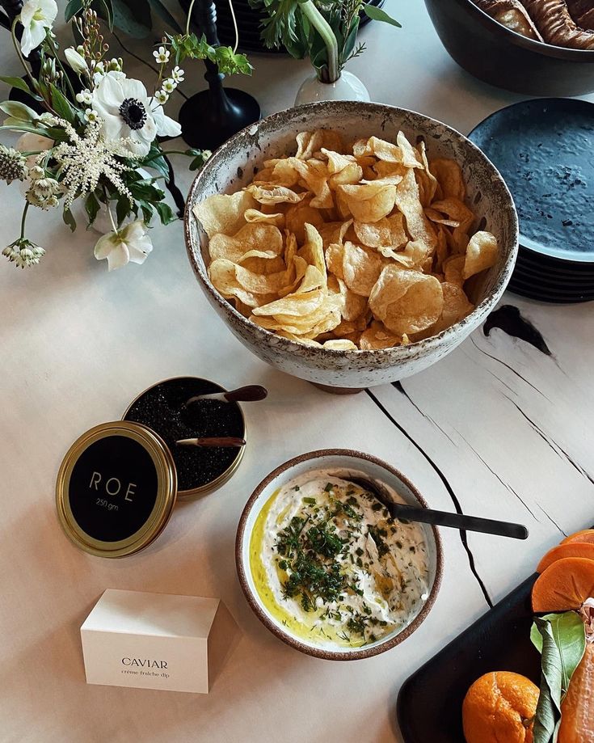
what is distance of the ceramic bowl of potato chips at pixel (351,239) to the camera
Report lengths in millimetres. about 769 mm
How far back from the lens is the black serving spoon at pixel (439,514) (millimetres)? about 716 mm
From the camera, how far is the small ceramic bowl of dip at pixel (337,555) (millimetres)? about 743 mm
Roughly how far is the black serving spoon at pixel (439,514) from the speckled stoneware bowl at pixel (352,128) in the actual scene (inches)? about 12.3 in
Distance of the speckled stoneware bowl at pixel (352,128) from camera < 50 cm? no
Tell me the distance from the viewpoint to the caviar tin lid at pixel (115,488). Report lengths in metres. about 0.743 m
